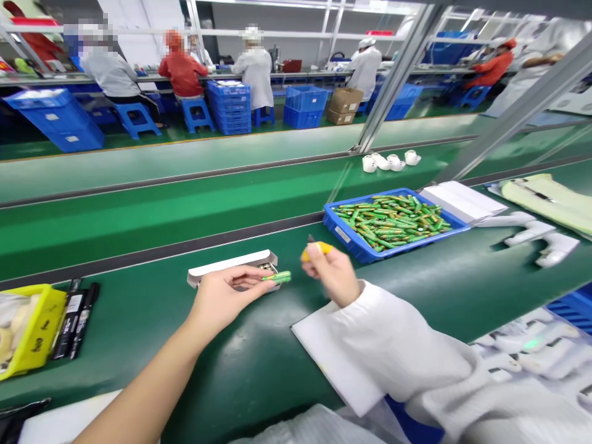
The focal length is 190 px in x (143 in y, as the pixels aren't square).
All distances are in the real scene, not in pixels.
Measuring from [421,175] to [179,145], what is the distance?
990 mm

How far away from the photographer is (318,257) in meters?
0.276

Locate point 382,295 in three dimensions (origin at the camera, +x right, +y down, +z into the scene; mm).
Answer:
(112, 129, 278)

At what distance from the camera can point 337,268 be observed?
26.8 centimetres

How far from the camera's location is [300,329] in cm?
29.7

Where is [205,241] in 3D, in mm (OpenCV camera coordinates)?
(-200, 56, 400)

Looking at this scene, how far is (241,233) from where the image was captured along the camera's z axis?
0.431 metres

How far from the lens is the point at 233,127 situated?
267.6 centimetres

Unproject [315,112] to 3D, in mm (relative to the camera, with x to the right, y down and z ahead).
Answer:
(263, -2105, 2889)

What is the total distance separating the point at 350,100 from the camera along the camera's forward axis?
3194 millimetres

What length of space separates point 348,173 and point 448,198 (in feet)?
1.537

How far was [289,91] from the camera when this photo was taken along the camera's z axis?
2670mm

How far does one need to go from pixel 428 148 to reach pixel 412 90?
371.3 cm

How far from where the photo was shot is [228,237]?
420 millimetres

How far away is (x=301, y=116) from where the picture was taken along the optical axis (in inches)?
115.33

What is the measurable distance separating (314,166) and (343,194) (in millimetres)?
202

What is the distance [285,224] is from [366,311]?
282 millimetres
